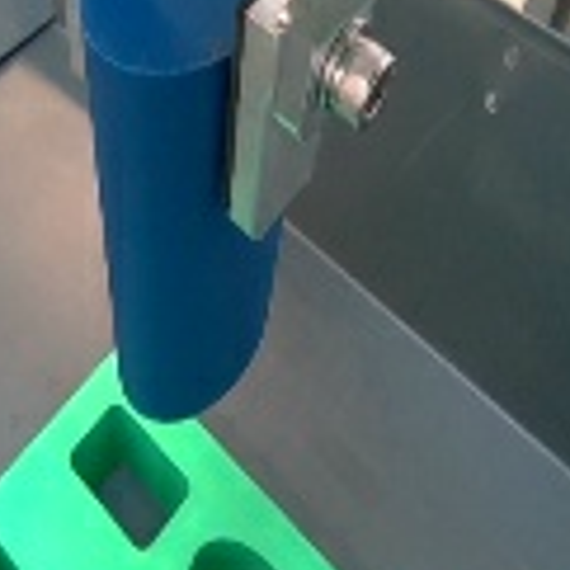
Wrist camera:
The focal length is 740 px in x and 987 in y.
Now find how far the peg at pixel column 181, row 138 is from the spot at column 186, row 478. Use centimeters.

24.6 centimeters

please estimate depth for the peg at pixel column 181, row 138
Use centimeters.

12.4 centimeters

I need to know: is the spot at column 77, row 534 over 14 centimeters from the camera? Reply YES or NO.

YES

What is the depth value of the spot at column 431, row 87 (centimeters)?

39.4 centimeters

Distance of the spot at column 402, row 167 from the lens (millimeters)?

425 millimeters

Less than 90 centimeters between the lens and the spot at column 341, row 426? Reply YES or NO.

YES

